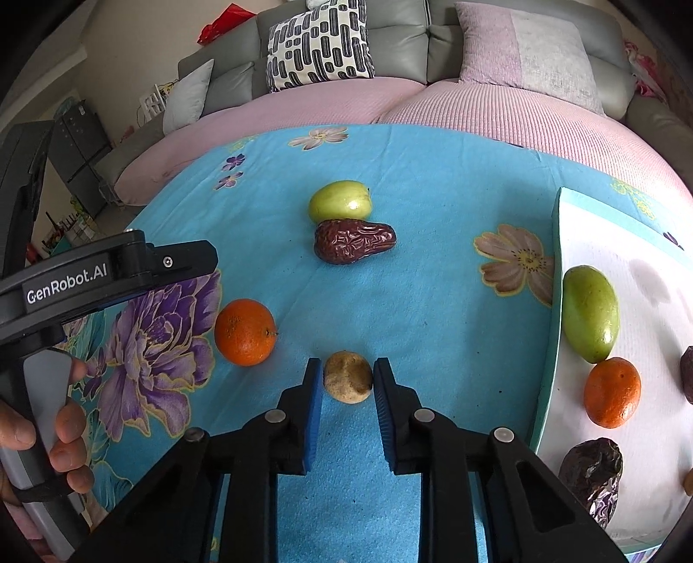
1. Does the dark date at pixel [342, 241] measure more than 0.05 m in width? True or false?
false
2. Would getting the green fruit at pixel [345, 198] to the small brown round fruit at pixel [347, 374] involve moving it closer to the camera or farther from the camera?
closer
3. From the green fruit at pixel [345, 198], in which camera directions and by how much does the dark date at pixel [342, 241] lie? Left/right, up/down, forward/back please. (in metres) Use signs: + is right and down and forward.
0.00, 0.04, -0.02
4. For the dark date at pixel [342, 241] to reach the small brown round fruit at pixel [347, 374], which vertical direction in the image does it need to move?
down
